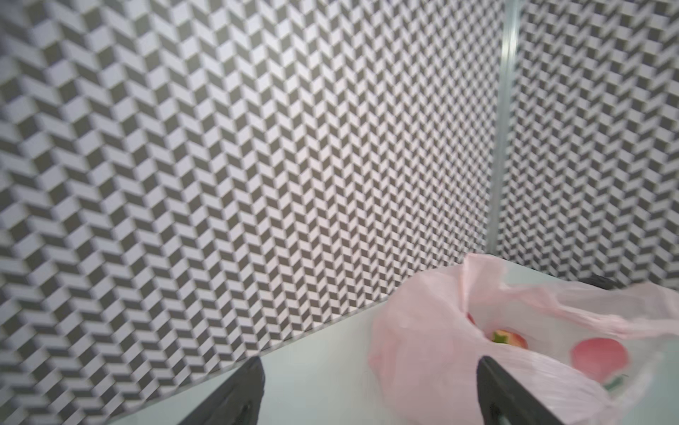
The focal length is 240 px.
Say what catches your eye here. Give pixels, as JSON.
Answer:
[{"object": "bag", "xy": [477, 350]}]

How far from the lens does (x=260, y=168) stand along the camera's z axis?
0.454m

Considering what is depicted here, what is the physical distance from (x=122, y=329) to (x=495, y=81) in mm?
1033

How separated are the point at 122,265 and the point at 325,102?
44.7 centimetres

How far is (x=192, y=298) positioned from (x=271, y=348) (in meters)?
0.194

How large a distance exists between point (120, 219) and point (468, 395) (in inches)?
20.90

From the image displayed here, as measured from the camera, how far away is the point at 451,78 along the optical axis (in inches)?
24.38

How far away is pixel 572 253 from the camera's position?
0.683m

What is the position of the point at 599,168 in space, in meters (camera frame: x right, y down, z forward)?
(0.601, -0.143, 0.595)

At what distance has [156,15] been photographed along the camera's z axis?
337 millimetres

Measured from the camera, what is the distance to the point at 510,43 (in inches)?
26.53

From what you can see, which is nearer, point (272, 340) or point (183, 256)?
point (183, 256)

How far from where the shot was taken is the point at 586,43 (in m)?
0.562

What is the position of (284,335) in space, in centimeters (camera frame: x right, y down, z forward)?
(-17.3, 23.4, 54.9)

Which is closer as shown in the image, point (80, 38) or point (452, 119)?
point (80, 38)

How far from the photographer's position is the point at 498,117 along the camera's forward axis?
0.739 metres

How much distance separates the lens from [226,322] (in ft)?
1.592

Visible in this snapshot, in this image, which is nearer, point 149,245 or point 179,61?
point 179,61
